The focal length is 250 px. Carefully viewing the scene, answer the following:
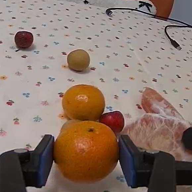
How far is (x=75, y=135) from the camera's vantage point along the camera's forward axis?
0.469 ft

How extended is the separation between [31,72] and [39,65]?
0.061 ft

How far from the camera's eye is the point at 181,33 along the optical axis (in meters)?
0.54

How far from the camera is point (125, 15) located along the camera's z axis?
527mm

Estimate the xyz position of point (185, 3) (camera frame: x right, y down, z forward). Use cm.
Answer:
(62.8, -63.3, 155.2)

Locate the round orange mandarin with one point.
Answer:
(86,151)

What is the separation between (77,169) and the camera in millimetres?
137

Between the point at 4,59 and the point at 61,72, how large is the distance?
0.07 meters

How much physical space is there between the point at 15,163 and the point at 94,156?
54 millimetres

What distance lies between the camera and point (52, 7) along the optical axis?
1.466 ft

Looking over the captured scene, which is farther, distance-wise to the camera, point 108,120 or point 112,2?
point 112,2

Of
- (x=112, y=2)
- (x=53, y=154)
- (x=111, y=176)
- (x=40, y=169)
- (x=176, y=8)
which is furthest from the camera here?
(x=176, y=8)

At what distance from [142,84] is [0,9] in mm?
269

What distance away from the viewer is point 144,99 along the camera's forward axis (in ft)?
0.90

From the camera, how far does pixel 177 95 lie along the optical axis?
31.8cm

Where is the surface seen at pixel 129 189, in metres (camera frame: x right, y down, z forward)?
(0.027, 0.076, 0.189)

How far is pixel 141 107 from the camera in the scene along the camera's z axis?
278 millimetres

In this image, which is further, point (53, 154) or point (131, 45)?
point (131, 45)
